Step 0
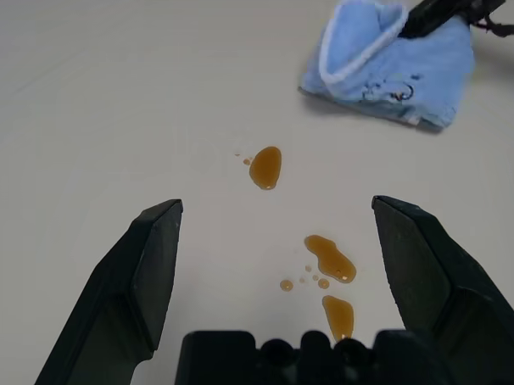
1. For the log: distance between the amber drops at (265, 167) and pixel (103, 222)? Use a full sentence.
The amber drops at (265, 167) and pixel (103, 222) sit about 15.7 cm from each other.
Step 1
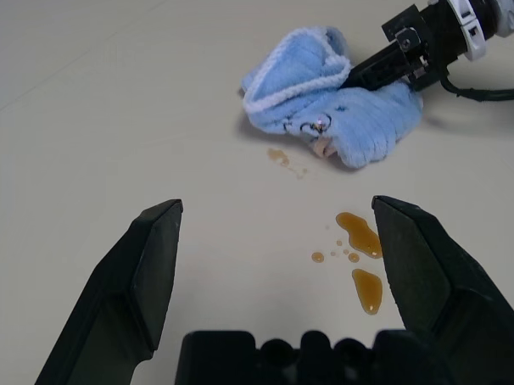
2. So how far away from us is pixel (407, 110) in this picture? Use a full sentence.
Seen from the camera, pixel (407, 110) lies at a depth of 33.1 cm.
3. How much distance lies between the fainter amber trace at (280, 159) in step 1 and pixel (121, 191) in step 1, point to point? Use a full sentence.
The vector from the fainter amber trace at (280, 159) in step 1 to pixel (121, 191) in step 1 has a length of 15.0 cm.
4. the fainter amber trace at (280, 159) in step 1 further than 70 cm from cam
No
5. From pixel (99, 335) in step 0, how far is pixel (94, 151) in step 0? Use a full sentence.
distance from pixel (99, 335) in step 0 to pixel (94, 151) in step 0 is roughly 31.2 cm
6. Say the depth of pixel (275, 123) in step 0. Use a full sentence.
Pixel (275, 123) in step 0 sits 38.0 cm from the camera.
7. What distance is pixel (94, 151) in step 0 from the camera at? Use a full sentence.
From the look of it, pixel (94, 151) in step 0 is 34.4 cm from the camera.
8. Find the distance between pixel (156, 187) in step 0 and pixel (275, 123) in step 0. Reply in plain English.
Straight-line distance, pixel (156, 187) in step 0 to pixel (275, 123) in step 0: 15.3 cm.
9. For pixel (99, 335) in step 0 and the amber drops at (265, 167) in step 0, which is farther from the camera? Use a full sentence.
Looking at pixel (99, 335) in step 0 and the amber drops at (265, 167) in step 0, the one further back is the amber drops at (265, 167) in step 0.
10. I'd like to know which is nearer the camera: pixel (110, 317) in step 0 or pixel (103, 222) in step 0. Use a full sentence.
Pixel (110, 317) in step 0 and pixel (103, 222) in step 0 differ in depth, and the closer of them is pixel (110, 317) in step 0.
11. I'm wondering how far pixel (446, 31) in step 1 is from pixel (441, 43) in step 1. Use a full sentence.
The straight-line distance between pixel (441, 43) in step 1 and pixel (446, 31) in step 1 is 1.0 cm.
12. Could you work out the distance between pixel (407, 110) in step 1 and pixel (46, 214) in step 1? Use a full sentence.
Measured point to point, pixel (407, 110) in step 1 and pixel (46, 214) in step 1 are 34.9 cm apart.
